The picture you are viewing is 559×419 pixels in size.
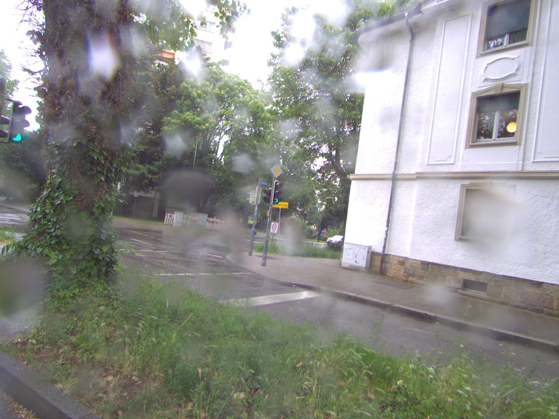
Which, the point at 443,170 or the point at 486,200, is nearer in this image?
the point at 486,200

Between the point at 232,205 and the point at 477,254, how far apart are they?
107 feet

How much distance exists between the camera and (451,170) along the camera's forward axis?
12.0 m

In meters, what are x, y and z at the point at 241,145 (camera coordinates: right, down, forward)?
(-3.89, -6.17, 34.89)

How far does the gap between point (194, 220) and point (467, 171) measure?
25.6 m

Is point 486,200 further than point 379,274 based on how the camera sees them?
No

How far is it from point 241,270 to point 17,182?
1650 inches

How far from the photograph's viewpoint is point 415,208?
12.8m

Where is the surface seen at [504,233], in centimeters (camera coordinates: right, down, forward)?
(712, 72, 1113)

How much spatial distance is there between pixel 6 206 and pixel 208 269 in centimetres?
525

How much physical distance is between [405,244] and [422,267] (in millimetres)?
1182

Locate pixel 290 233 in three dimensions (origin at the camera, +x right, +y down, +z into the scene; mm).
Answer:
(1424, 3014, 44330)

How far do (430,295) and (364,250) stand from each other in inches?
146

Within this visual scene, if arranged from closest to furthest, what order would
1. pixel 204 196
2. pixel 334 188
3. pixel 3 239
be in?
pixel 3 239
pixel 334 188
pixel 204 196

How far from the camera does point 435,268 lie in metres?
11.9

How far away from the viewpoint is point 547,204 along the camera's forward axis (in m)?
10.1

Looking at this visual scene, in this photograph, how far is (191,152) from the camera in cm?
3312

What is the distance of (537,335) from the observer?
7.19 metres

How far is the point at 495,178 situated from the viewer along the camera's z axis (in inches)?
433

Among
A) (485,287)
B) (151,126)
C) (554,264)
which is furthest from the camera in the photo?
(151,126)

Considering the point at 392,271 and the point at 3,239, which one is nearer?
the point at 3,239

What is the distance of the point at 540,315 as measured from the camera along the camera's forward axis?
950cm

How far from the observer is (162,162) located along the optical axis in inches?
1236
